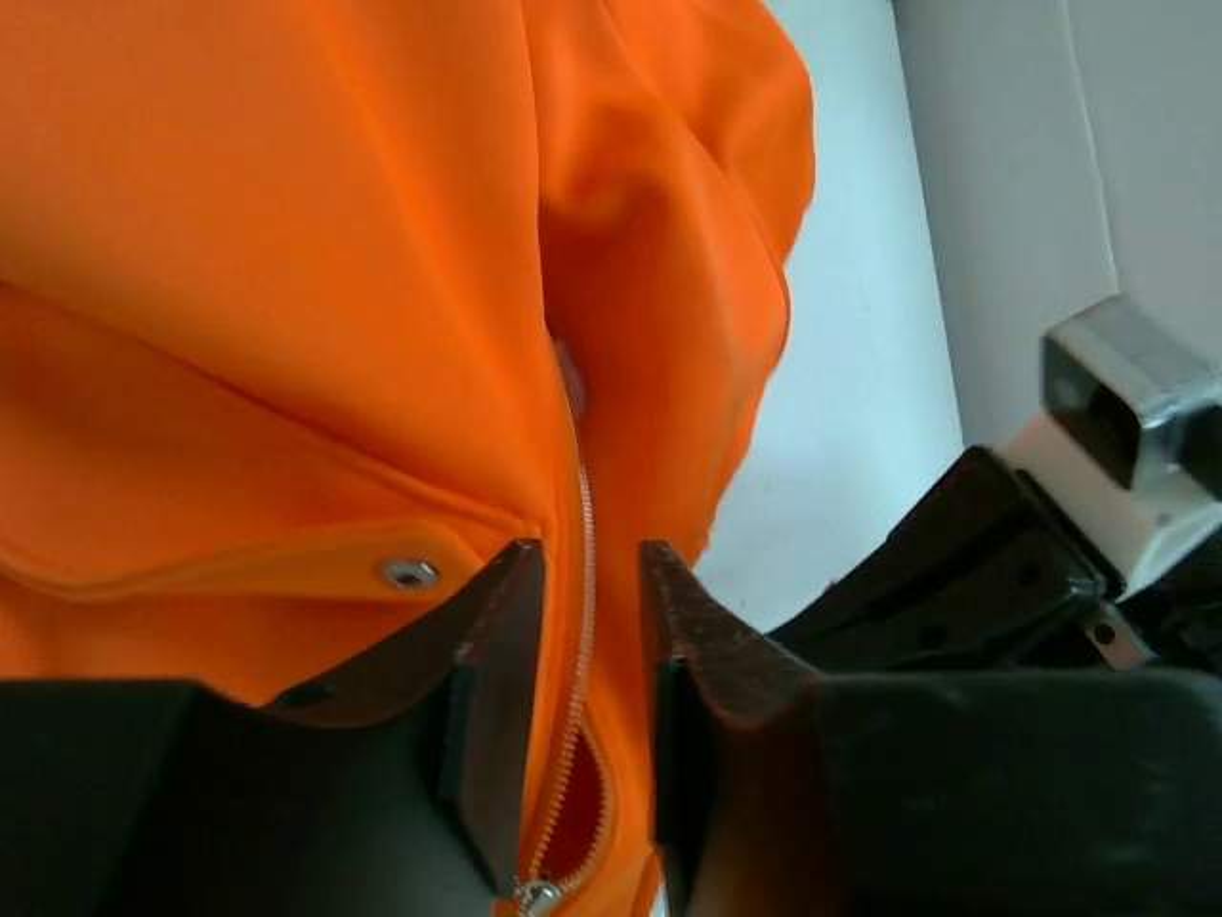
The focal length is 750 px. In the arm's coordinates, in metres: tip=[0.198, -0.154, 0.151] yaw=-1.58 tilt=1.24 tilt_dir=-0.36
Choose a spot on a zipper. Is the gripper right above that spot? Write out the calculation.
Zipper: pixel (554, 889)
Spot straight below the gripper: (439, 566)
Error right in the image ≈ 0.051 m
Error up in the image ≈ -0.091 m
Image right, in the arm's axes = (cos(yaw), sin(yaw)) = (cos(-1.58), sin(-1.58)) = (-0.009, -1.000)
Image up, in the arm's axes = (-sin(yaw), cos(yaw)) = (1.000, -0.009)
Move = error right × image right + error up × image up = 0.051 × (-0.009, -1.000) + (-0.091) × (1.000, -0.009) = (-0.091, -0.050) m
Target = tip + move = (0.198, -0.154) + (-0.091, -0.050) = (0.107, -0.204) m
Distance to move = √((-0.091)² + (-0.050)²) = 0.104 m
Lined up (within 0.02 m)? 0.104 ≥ 0.02, so no
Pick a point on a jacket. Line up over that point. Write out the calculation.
Jacket: pixel (426, 148)
Spot straight below the gripper: (439, 566)
Error right in the image ≈ 0.007 m
Error up in the image ≈ 0.137 m
Image right, in the arm's axes = (cos(yaw), sin(yaw)) = (cos(-1.58), sin(-1.58)) = (-0.009, -1.000)
Image up, in the arm's axes = (-sin(yaw), cos(yaw)) = (1.000, -0.009)
Move = error right × image right + error up × image up = 0.007 × (-0.009, -1.000) + 0.137 × (1.000, -0.009) = (0.137, -0.008) m
Target = tip + move = (0.198, -0.154) + (0.137, -0.008) = (0.335, -0.162) m
Distance to move = √(0.137² + (-0.008)²) = 0.137 m
Lined up before the move (within 0.02 m)? 0.137 ≥ 0.02, so no
